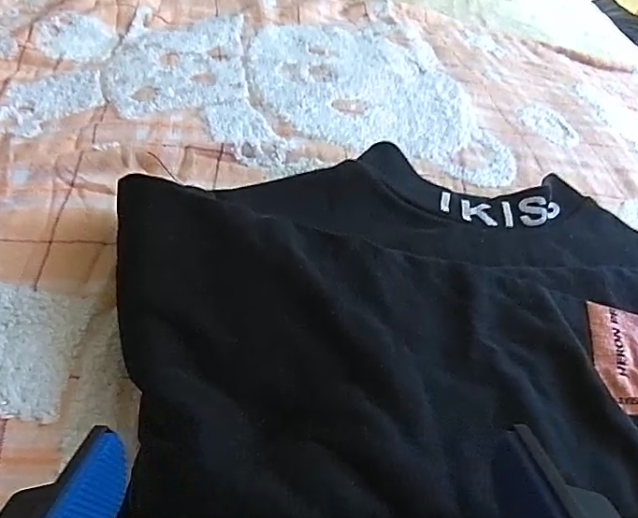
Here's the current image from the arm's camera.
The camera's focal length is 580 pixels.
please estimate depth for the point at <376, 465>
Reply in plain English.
From the viewpoint of this photo, the point at <376, 465> is 189 mm away.
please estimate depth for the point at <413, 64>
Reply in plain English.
From the viewpoint of this photo, the point at <413, 64> is 498 mm away.
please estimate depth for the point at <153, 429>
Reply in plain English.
From the viewpoint of this photo, the point at <153, 429> is 186 mm away.
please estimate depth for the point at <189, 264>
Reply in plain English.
From the viewpoint of this photo, the point at <189, 264> is 233 mm away.
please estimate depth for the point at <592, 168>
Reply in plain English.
From the viewpoint of this photo, the point at <592, 168> is 442 mm away.
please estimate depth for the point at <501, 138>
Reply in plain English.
From the viewpoint of this photo, the point at <501, 138> is 438 mm away.
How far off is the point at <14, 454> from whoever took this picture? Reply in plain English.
The depth at the point at <14, 454> is 186 mm.
